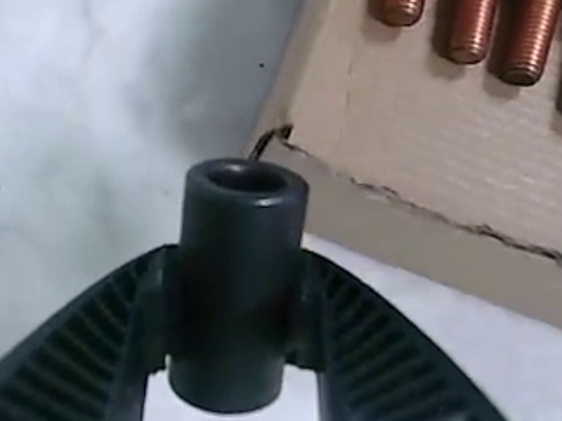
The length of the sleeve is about 0.042 m.
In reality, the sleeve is 0.022 m wide.
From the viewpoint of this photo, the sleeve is 0.123 m away.
